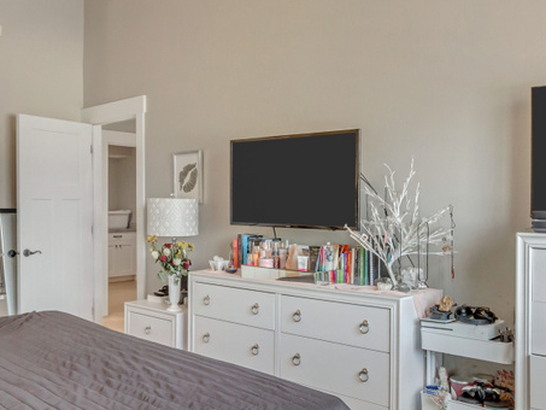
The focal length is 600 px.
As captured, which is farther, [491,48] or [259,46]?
[259,46]

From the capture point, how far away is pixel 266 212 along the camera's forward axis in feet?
11.5

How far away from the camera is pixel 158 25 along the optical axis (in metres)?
4.33

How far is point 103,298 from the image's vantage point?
4838mm

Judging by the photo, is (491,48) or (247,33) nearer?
(491,48)

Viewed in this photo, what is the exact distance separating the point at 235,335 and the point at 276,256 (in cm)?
51

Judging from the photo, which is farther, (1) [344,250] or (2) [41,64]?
(2) [41,64]

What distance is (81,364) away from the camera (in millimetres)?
1918

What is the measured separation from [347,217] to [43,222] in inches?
96.0

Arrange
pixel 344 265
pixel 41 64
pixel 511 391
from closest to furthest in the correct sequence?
pixel 511 391
pixel 344 265
pixel 41 64

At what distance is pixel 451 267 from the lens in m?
2.98

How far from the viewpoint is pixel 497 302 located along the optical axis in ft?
9.30

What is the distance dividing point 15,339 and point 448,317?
182 centimetres

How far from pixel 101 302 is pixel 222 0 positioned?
8.38 ft

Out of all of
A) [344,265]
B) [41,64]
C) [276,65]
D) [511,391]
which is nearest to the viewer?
[511,391]

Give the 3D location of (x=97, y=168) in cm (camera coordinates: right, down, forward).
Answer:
(-145, -30, 485)

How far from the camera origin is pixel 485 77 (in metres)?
2.88

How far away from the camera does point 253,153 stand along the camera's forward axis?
11.7ft

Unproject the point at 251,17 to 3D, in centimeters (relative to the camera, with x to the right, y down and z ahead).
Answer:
(-14, -120, 381)

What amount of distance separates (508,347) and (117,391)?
160 cm

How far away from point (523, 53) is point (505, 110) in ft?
0.87

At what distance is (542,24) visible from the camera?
2.74 metres

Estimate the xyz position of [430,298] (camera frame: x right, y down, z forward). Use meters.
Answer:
(0.75, 0.45, 2.89)
